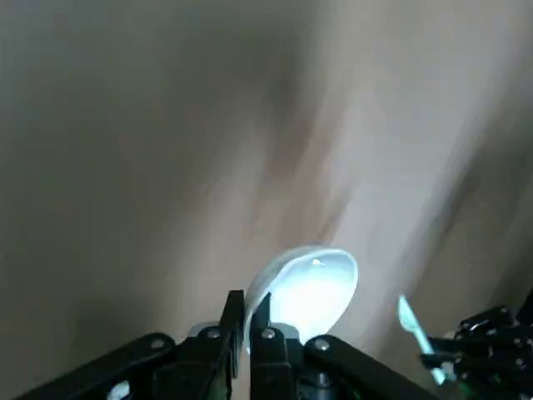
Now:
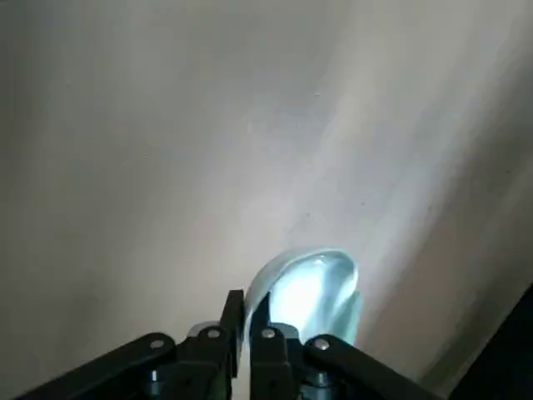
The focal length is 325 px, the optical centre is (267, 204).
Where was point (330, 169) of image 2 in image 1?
[352, 198]
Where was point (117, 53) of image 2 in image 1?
[198, 131]
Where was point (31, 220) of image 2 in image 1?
[133, 260]
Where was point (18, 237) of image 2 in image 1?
[124, 274]
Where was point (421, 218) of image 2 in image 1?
[430, 231]
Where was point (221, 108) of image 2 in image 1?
[270, 161]
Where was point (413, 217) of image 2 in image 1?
[423, 231]
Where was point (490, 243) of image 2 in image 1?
[494, 247]
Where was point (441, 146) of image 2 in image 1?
[443, 168]
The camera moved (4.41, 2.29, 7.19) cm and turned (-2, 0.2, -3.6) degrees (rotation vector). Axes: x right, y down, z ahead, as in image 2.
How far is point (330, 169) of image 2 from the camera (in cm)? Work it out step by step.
Match in image 1: (352, 198)
Lens distortion: small
With the camera's turn undone = (352, 198) rotated by (2, -0.2, 3.6) degrees = (351, 192)
Parallax in y = 192 − 169 = 23 px
Pixels from centre = 192 − 204 = -12 px
Depth = (focal length × move down − pixels from centre × move ahead) / parallax = (325 × 2.29 − (-12) × 7.19) / 23 = (744.25 − (-86.28)) / 23 = 830.53 / 23 = 36.1 cm
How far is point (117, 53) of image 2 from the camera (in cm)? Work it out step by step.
Match in image 1: (198, 131)
Lens distortion: small
With the camera's turn undone = (198, 131) rotated by (2, -0.2, 3.6) degrees = (201, 115)
Parallax in x = 201 − 117 = 84 px
Pixels from centre = 201 − 267 = -66 px
Depth = (focal length × move right − pixels from centre × move ahead) / parallax = (325 × 4.41 − (-66) × 7.19) / 84 = (1433.25 − (-474.54)) / 84 = 1907.79 / 84 = 22.7 cm
